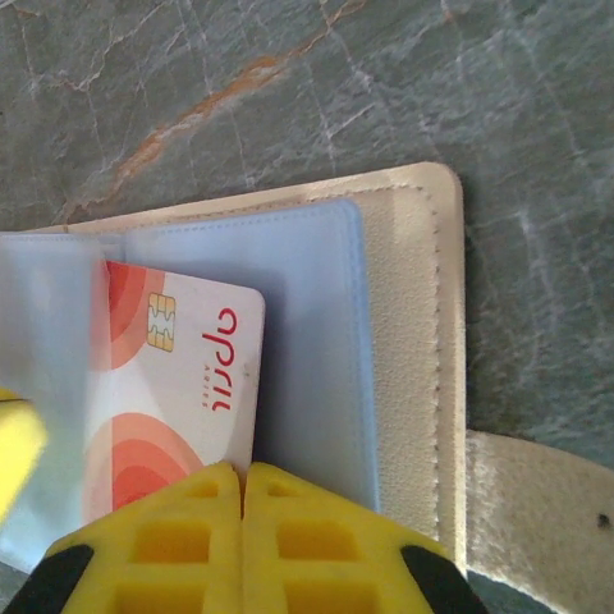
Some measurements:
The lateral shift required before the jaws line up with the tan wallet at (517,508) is 4.0 centimetres to the right.
